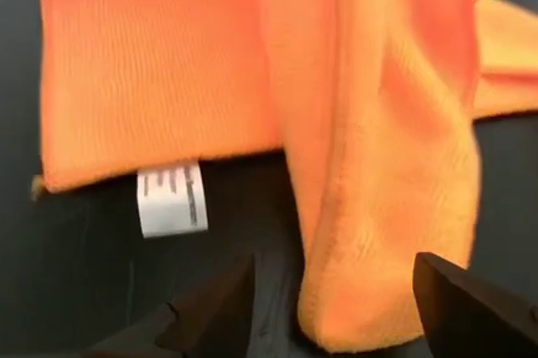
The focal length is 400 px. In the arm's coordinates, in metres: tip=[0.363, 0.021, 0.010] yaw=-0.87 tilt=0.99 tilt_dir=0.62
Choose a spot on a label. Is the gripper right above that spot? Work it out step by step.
Label: at (171, 194)
Going straight down, the gripper lands at: (331, 270)
Error right in the picture: about -0.051 m
Error up in the picture: about 0.031 m
Picture right, in the arm's axes = (cos(yaw), sin(yaw)) = (cos(-0.87), sin(-0.87)) = (0.645, -0.764)
Picture up, in the arm's axes = (-sin(yaw), cos(yaw)) = (0.764, 0.645)
Move = error right * picture right + error up * picture up = -0.051 * (0.645, -0.764) + 0.031 * (0.764, 0.645) = (-0.009, 0.059) m
Goal = tip + move = (0.363, 0.021) + (-0.009, 0.059) = (0.354, 0.080) m
Length of the move = sqrt((-0.009)^2 + 0.059^2) = 0.060 m
Lined up (within 0.02 m)? 0.060 >= 0.02, so no
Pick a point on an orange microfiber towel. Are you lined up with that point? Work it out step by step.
Orange microfiber towel: at (192, 101)
Going straight down, the gripper lands at: (331, 270)
Error right in the picture: about -0.049 m
Error up in the picture: about 0.073 m
Picture right, in the arm's axes = (cos(yaw), sin(yaw)) = (cos(-0.87), sin(-0.87)) = (0.645, -0.764)
Picture up, in the arm's axes = (-sin(yaw), cos(yaw)) = (0.764, 0.645)
Move = error right * picture right + error up * picture up = -0.049 * (0.645, -0.764) + 0.073 * (0.764, 0.645) = (0.024, 0.085) m
Goal = tip + move = (0.363, 0.021) + (0.024, 0.085) = (0.387, 0.106) m
Length of the move = sqrt(0.024^2 + 0.085^2) = 0.088 m
Lined up (within 0.02 m)? 0.088 >= 0.02, so no
